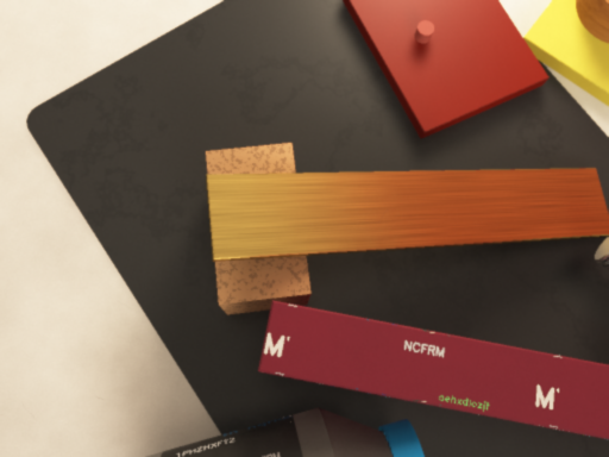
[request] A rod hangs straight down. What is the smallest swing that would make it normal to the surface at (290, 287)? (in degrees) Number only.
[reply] 0
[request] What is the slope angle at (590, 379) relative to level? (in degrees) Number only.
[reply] 0
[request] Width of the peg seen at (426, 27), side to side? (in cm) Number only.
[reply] 1.0
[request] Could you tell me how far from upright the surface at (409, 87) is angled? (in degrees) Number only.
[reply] 90
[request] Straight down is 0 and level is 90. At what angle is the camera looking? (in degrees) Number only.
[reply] 15
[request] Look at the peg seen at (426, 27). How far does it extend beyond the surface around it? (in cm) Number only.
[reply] 0.9
